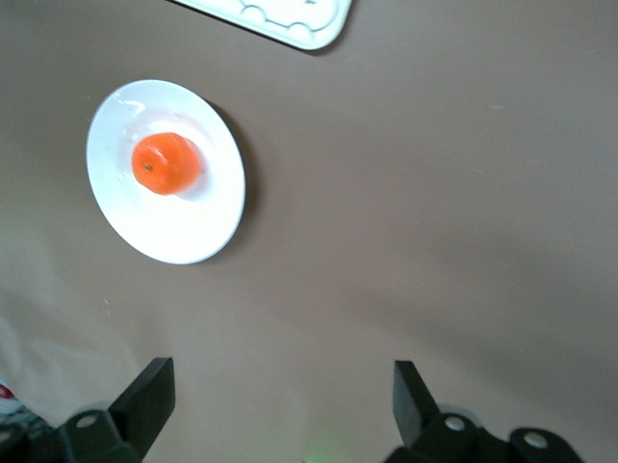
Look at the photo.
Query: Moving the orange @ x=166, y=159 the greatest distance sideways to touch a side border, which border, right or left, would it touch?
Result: right
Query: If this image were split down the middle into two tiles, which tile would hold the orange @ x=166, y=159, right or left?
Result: left
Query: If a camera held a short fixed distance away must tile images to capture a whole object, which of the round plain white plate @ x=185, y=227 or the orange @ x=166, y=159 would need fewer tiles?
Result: the orange
